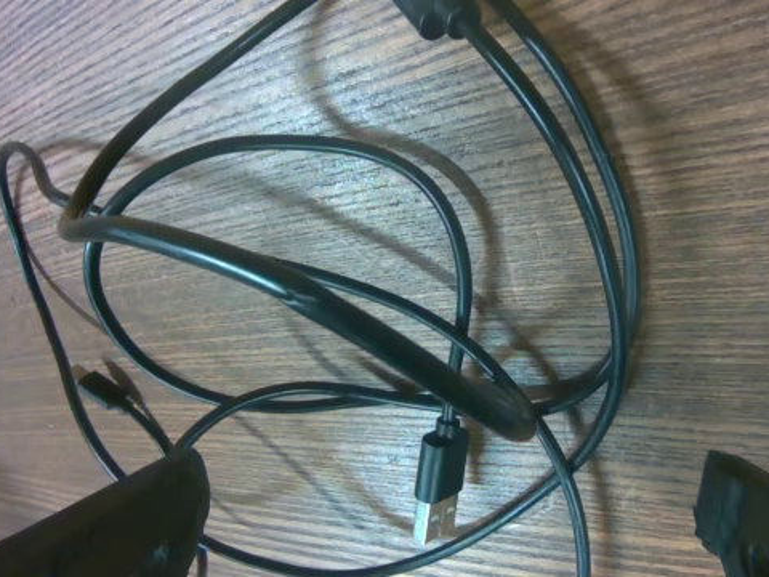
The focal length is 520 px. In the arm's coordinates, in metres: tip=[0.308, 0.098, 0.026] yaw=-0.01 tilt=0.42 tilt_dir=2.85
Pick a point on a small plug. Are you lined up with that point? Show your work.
Small plug: at (446, 441)
Where the gripper would land: (523, 384)
Offset right in the picture ≈ -0.016 m
Offset up in the picture ≈ -0.014 m
Picture right, in the arm's axes = (cos(yaw), sin(yaw)) = (cos(-0.01), sin(-0.01)) = (1.000, -0.010)
Picture up, in the arm's axes = (-sin(yaw), cos(yaw)) = (0.010, 1.000)
Move = offset right * picture right + offset up * picture up = -0.016 * (1.000, -0.010) + (-0.014) * (0.010, 1.000) = (-0.016, -0.014) m
New position = tip + move = (0.308, 0.098) + (-0.016, -0.014) = (0.292, 0.084) m
Length of the move = sqrt((-0.016)^2 + (-0.014)^2) = 0.021 m
Lined up (within 0.02 m)? 0.021 >= 0.02, so no
